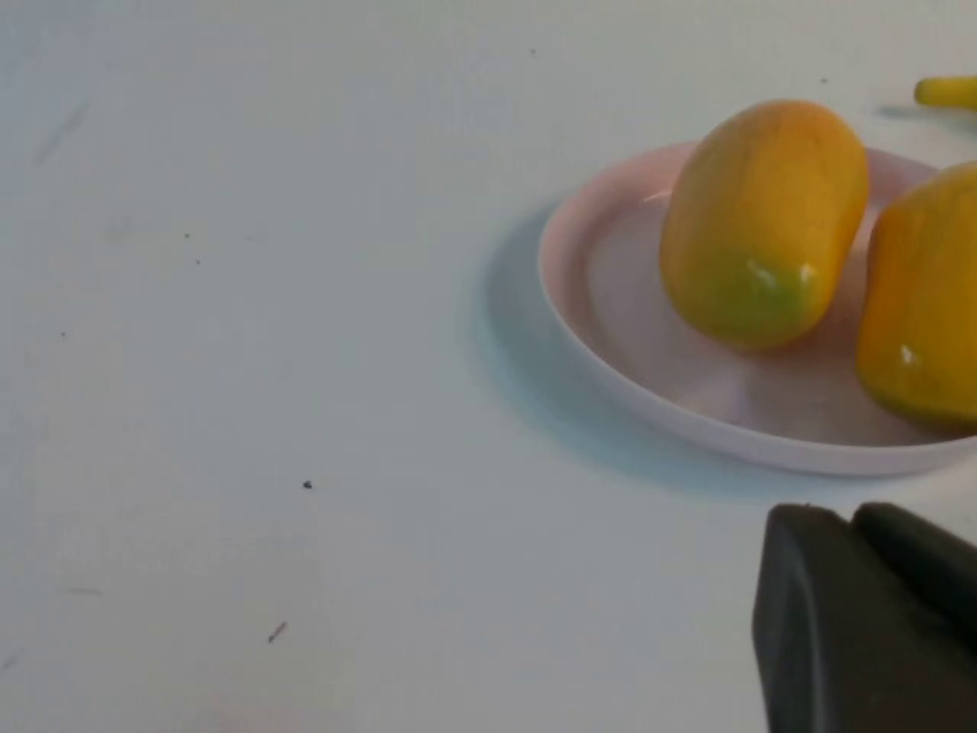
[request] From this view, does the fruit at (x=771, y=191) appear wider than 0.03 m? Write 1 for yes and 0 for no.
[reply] 1
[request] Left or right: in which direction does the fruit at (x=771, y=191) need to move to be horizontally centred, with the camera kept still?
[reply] Left
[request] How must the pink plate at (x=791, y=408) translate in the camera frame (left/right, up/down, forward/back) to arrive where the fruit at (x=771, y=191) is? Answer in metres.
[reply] Left 0.012 m, up 0.068 m and back 0.016 m
